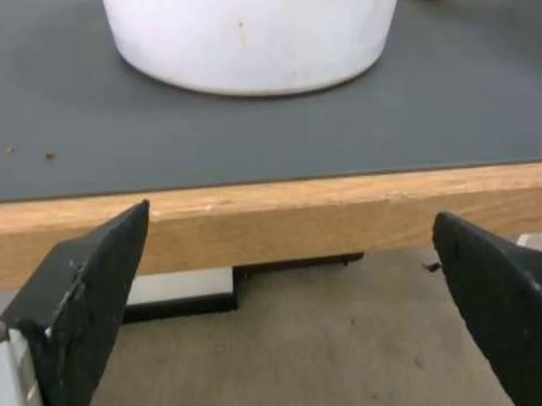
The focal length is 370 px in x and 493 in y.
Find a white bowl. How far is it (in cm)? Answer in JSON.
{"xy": [235, 21], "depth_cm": 17.3}
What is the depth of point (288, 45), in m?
0.18
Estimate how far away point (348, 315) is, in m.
1.10
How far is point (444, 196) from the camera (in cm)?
15.7
